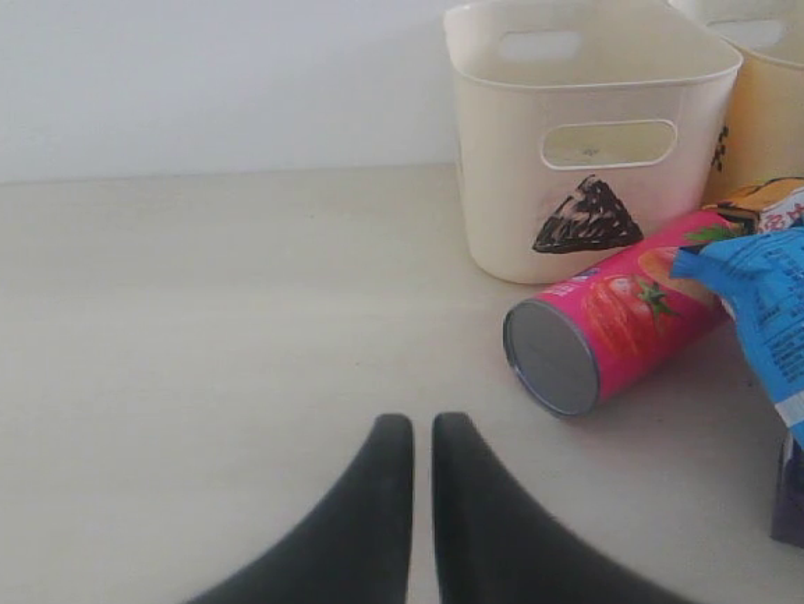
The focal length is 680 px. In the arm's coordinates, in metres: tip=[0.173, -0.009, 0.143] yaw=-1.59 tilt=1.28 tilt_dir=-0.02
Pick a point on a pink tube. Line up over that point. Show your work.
Pink tube: pixel (616, 328)
Where the gripper would land: below the image
Error right in the image ≈ 0.094 m
Error up in the image ≈ 0.193 m
Image right, in the arm's axes = (cos(yaw), sin(yaw)) = (cos(-1.59), sin(-1.59)) = (-0.019, -1.000)
Image up, in the arm's axes = (-sin(yaw), cos(yaw)) = (1.000, -0.019)
Move = error right × image right + error up × image up = 0.094 × (-0.019, -1.000) + 0.193 × (1.000, -0.019) = (0.191, -0.098) m
Goal = tip + move = (0.173, -0.009) + (0.191, -0.098) = (0.364, -0.107) m
Distance to move = √(0.191² + (-0.098)²) = 0.215 m
Lined up before moving (within 0.02 m)? 0.215 ≥ 0.02, so no
